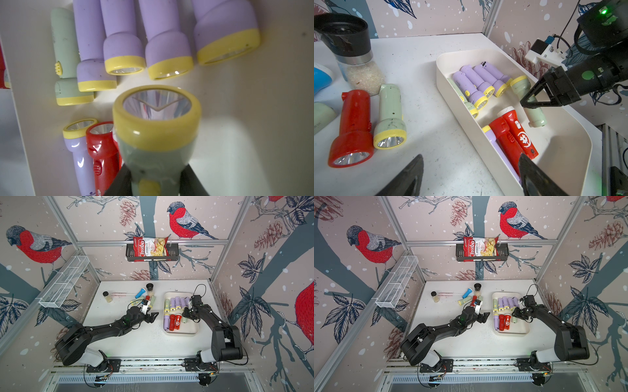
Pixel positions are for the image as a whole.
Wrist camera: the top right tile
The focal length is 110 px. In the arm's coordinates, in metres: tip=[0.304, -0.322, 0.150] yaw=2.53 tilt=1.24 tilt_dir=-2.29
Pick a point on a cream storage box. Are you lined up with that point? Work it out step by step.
Cream storage box: pixel (466, 129)
Where the gripper would land if it went straight down: (447, 182)
Offset right in the image ≈ 0.026 m
Offset up in the image ≈ 0.083 m
Image right, in the arm's axes = (cos(yaw), sin(yaw)) = (cos(2.53), sin(2.53)) = (-0.819, 0.574)
Image up, in the arm's axes = (-sin(yaw), cos(yaw)) = (-0.574, -0.819)
Move = offset right × image right + offset up × image up = 0.026 × (-0.819, 0.574) + 0.083 × (-0.574, -0.819) = (-0.069, -0.053) m
New position = tip + move = (0.304, -0.322) + (-0.069, -0.053) = (0.235, -0.375) m
Length of the move = √((-0.069)² + (-0.053)²) = 0.087 m
Lined up (within 0.02 m)? 0.087 ≥ 0.02, so no
